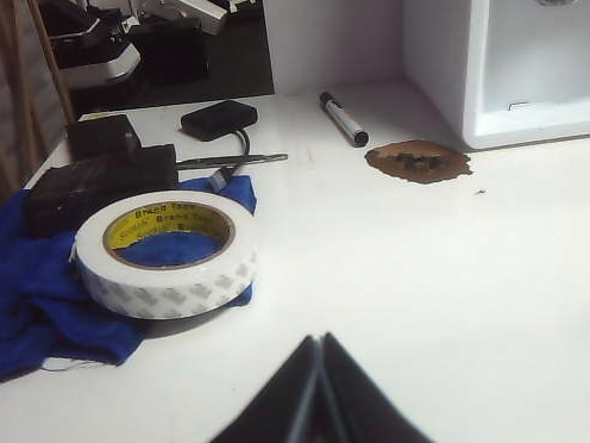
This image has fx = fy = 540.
Range to the spot at (107, 254)? Tell me briefly. Maybe 330 millimetres.
Depth-wise, the spot at (540, 216) or the spot at (135, 281): which comes first? Tell me briefly. The spot at (135, 281).
the depth at the spot at (156, 259)? Answer in a sentence. The depth is 354 millimetres.
Distance of the spot at (464, 225) from the lens? Tell me briefly. Roughly 402 millimetres from the viewpoint.
closer one? the spot at (283, 304) / the spot at (16, 173)
Answer in a sentence. Pretty sure it's the spot at (283, 304).
distance from the spot at (464, 225) to the spot at (135, 281)? Tell me briefly. Looks like 239 millimetres.
